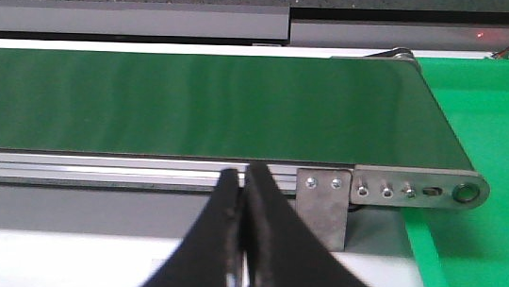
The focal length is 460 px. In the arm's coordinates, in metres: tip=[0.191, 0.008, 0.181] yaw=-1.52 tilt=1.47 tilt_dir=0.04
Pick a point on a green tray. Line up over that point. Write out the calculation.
Green tray: at (480, 256)
Spot straight below the gripper: below the image
Offset right in the image ≈ 0.157 m
Offset up in the image ≈ 0.132 m
Image right, in the arm's axes = (cos(yaw), sin(yaw)) = (cos(-1.52), sin(-1.52)) = (0.051, -0.999)
Image up, in the arm's axes = (-sin(yaw), cos(yaw)) = (0.999, 0.051)
Move = offset right · image right + offset up · image up = 0.157 · (0.051, -0.999) + 0.132 · (0.999, 0.051) = (0.140, -0.150) m
Goal = tip + move = (0.191, 0.008) + (0.140, -0.150) = (0.331, -0.142) m
Length of the move = √(0.140² + (-0.150)²) = 0.205 m
Lined up already (within 0.02 m)? 0.205 ≥ 0.02, so no
